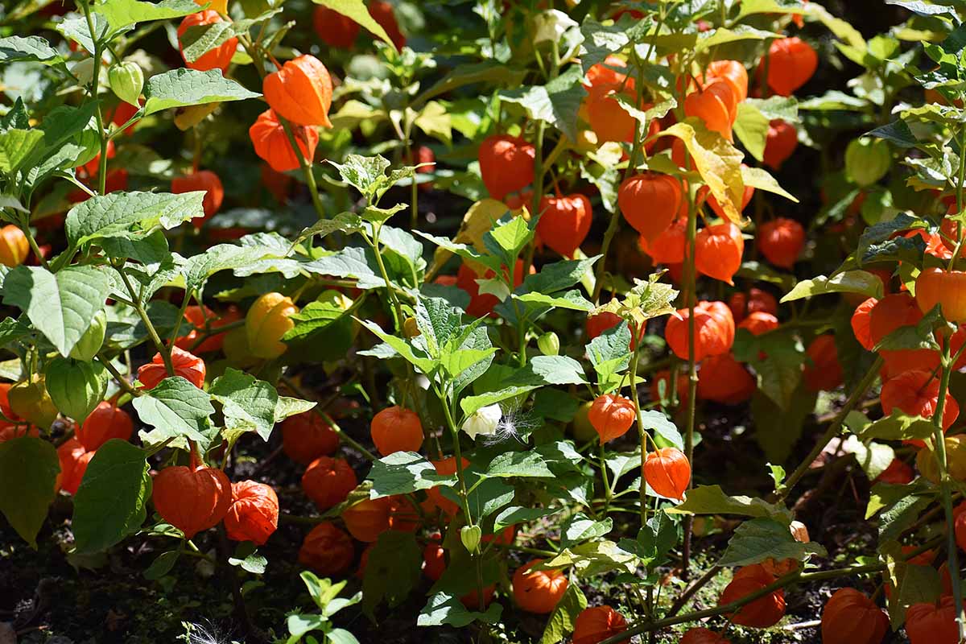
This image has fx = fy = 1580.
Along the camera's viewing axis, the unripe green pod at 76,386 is nine hundred fifty-five millimetres out.
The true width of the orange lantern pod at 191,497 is fifty millimetres.
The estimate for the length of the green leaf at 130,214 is eighty-three millimetres.
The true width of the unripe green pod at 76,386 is thirty-nine millimetres.
